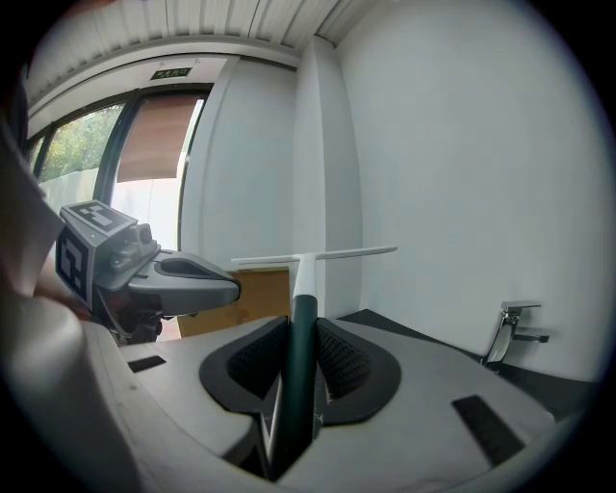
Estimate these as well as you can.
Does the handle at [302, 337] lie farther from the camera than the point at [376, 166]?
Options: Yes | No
No
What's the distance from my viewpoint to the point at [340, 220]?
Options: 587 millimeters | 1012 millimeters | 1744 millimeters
587 millimeters
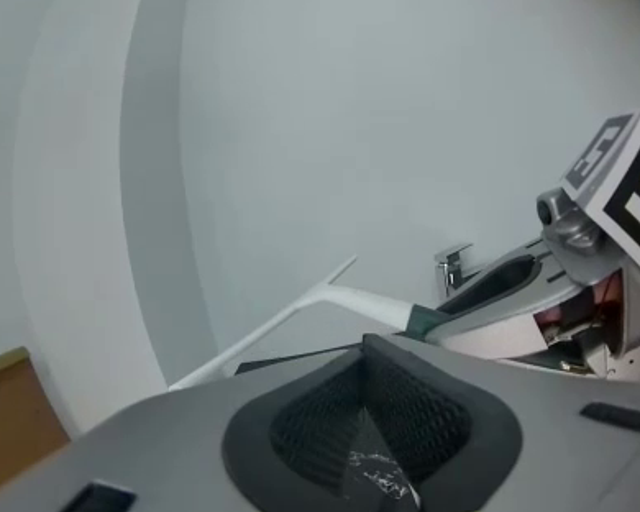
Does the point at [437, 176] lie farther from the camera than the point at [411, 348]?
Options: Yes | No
Yes
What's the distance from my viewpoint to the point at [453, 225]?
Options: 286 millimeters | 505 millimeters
505 millimeters
